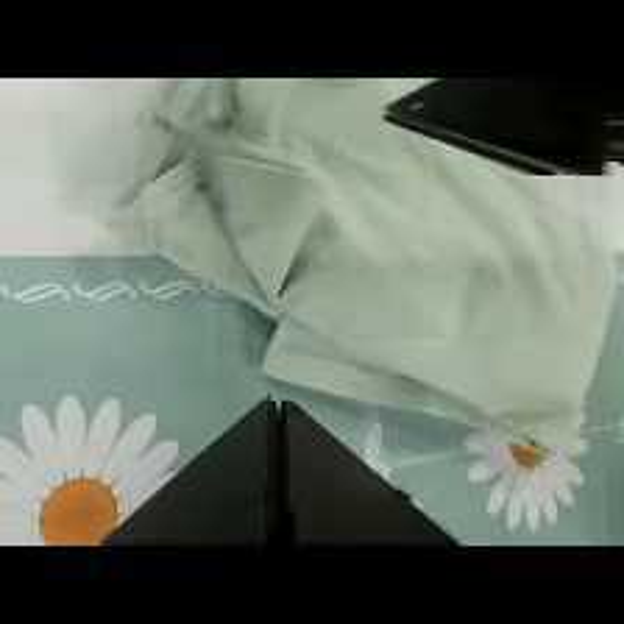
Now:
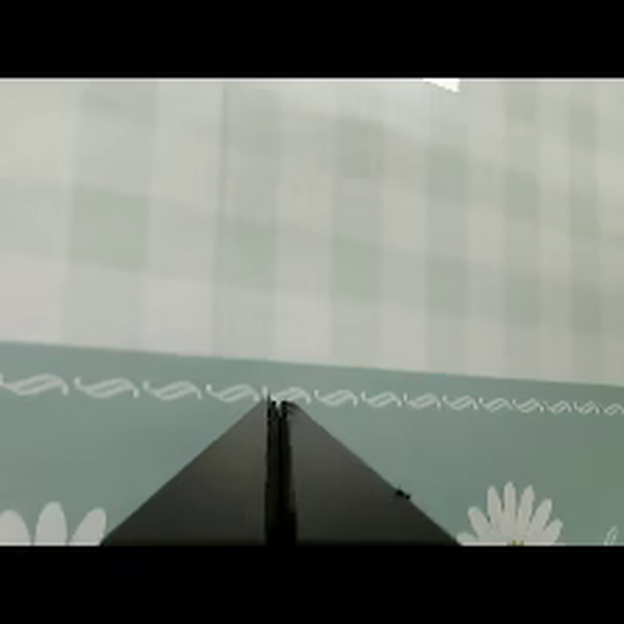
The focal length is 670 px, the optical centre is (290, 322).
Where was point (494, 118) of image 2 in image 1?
out of view
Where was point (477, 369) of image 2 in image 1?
[477, 249]
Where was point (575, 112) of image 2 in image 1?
out of view
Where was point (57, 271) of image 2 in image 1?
[44, 187]
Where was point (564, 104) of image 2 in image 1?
out of view
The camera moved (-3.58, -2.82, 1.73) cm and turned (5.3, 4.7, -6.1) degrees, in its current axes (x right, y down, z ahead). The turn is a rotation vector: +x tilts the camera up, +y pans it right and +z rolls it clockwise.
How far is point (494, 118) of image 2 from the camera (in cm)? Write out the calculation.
In image 1: out of view, so can't triangulate
Estimated depth: about 50.5 cm
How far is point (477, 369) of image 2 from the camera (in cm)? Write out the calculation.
In image 1: (477, 249)
Lens distortion: small
Corrected for the turn = (477, 249) rotated by (-5.3, -4.7, 6.1) degrees = (422, 329)
Shift in x = 422 - 477 = -55 px
Pixels from centre = 422 - 290 = 132 px
Depth = (focal length * move right - pixels from centre * move ahead) / shift = (670 * (-3.58) - 132 * 1.73) / (-55) = (-2398.6 - 228.36) / (-55) = -2626.96 / (-55) = 47.8 cm
